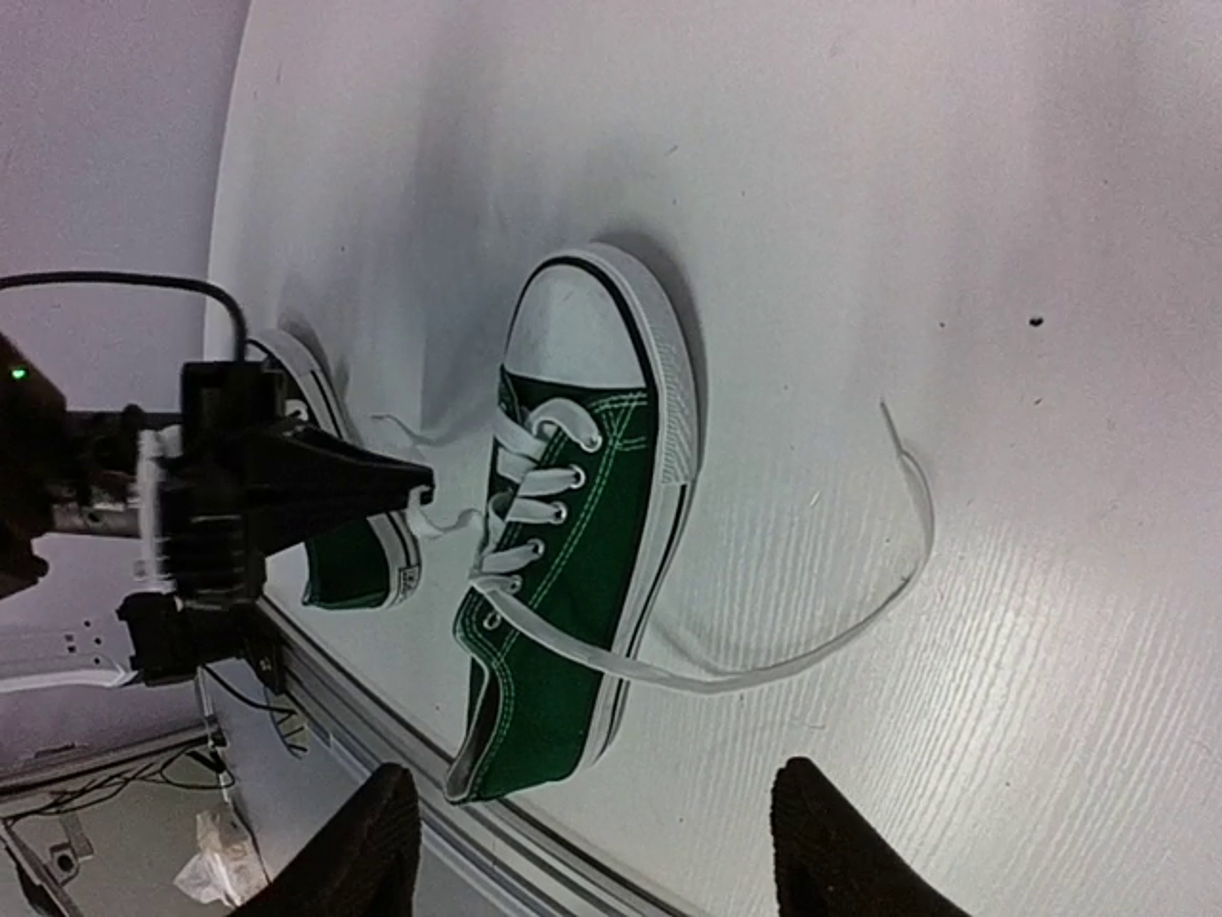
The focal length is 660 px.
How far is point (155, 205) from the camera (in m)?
0.595
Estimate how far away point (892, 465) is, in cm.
21.7
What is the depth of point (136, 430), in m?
0.225
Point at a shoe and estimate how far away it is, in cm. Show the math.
Pixel: (596, 419)
Edge pixels: (486, 515), (672, 549)
Apparent span = sqrt((672 - 486)^2 + (549 - 515)^2) = 189 px
Actual span: about 7.8 cm
Depth = focal length * actual span / apparent span = 660 * 7.8 / 189 = 27.2 cm
